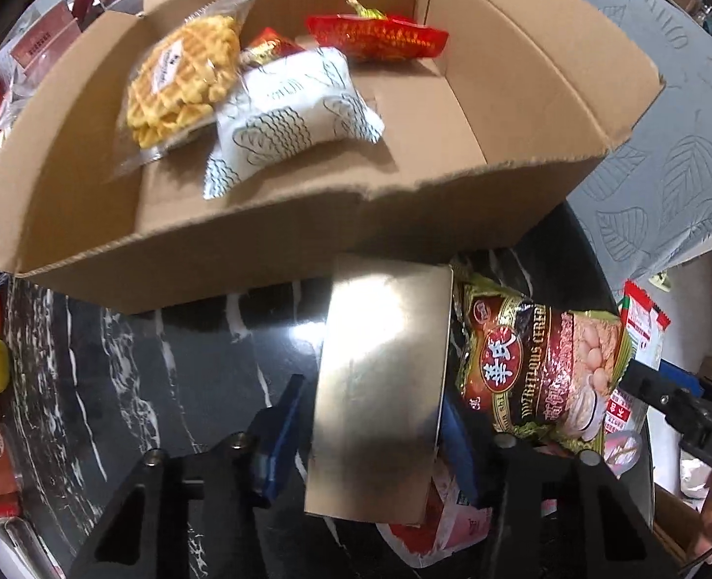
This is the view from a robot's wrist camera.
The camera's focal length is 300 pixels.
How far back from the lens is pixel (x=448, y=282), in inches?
4.0 in
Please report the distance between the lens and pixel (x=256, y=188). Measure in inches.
6.2 in
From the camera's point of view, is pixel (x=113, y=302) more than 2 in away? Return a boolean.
true
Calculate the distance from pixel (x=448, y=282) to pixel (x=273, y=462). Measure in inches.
3.2 in
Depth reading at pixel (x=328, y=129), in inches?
5.5 in
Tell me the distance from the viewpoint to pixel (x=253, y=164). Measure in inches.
5.6 in
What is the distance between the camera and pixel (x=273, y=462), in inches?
2.7 in
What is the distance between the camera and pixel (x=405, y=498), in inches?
3.5 in
